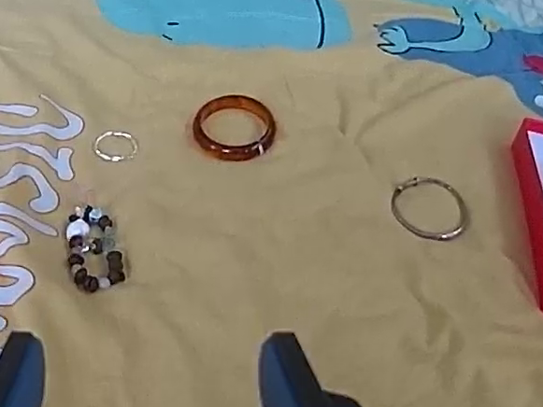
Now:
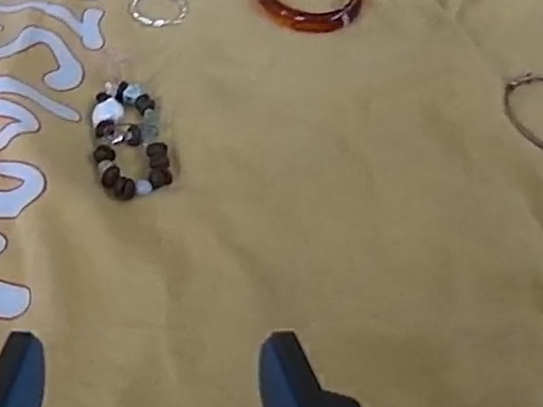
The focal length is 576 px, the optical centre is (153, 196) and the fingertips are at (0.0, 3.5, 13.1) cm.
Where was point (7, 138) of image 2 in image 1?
[4, 248]
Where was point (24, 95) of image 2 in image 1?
[16, 217]
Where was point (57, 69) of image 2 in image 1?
[39, 196]
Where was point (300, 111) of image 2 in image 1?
[222, 222]
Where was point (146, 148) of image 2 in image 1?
[106, 255]
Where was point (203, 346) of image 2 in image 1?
[150, 392]
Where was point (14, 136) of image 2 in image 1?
[10, 247]
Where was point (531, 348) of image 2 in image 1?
[399, 389]
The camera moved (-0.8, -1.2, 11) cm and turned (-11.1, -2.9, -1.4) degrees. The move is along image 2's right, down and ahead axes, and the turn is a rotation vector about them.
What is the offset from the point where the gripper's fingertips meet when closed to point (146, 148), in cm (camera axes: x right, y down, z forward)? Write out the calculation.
In image 1: (106, 255)
Lens distortion: too large to triangulate
Depth ≈ 29.5 cm
Right of the camera = (x - centre x) * depth / focal length = (146 - 153) * 29.5 / 576 = -0.4 cm
Down from the camera = (y - centre y) * depth / focal length = (148 - 196) * 29.5 / 576 = -2.5 cm
From the fingertips = (right, down, depth) - fingertips = (-0.4, -2.5, 29.5) - (0.0, 3.5, 13.1) = (-0.4, -6.0, 16.4) cm
Is that point where the fingertips would close? no
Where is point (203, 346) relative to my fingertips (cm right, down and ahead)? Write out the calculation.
In image 1: (150, 392)
Lens distortion: too large to triangulate
Depth ≈ 22.8 cm
Right of the camera ≈ 2.0 cm
Down from the camera ≈ 6.1 cm
From the fingertips = (right, down, depth) - fingertips = (2.0, 6.1, 22.8) - (0.0, 3.5, 13.1) = (2.0, 2.6, 9.7) cm
Is that point where the fingertips would close? no
